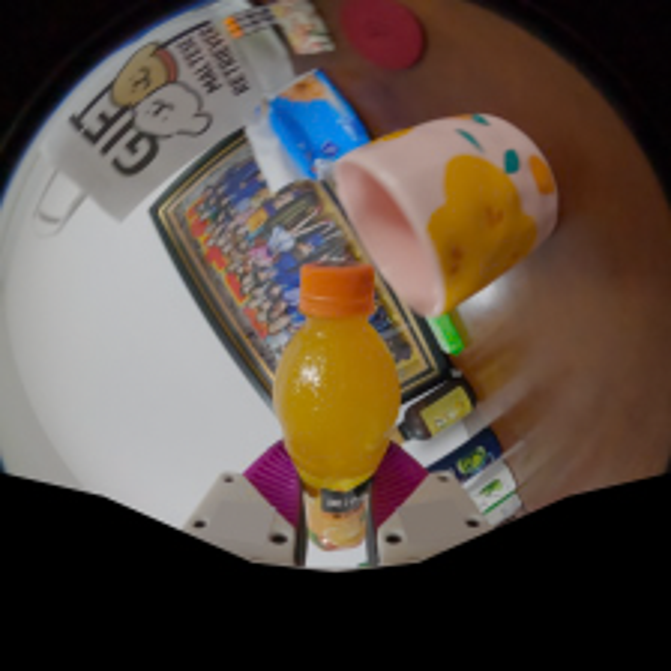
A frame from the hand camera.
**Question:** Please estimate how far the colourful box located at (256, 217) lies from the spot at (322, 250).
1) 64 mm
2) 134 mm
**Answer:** 2

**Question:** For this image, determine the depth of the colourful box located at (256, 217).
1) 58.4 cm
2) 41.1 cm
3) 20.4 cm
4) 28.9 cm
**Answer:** 2

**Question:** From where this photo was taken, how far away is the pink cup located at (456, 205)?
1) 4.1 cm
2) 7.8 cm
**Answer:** 2

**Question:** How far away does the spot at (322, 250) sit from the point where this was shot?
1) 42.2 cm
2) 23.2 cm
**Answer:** 1

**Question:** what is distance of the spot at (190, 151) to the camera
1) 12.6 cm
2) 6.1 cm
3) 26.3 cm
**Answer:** 3

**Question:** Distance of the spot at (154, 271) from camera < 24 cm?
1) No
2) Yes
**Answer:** 1

